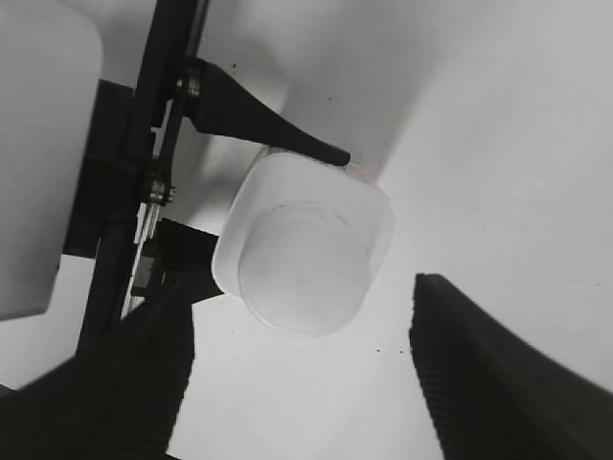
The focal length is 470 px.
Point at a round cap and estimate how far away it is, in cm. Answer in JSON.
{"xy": [304, 269], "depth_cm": 13.5}
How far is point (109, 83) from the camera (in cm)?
15.8
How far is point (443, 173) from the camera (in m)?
0.251
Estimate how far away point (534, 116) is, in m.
0.242
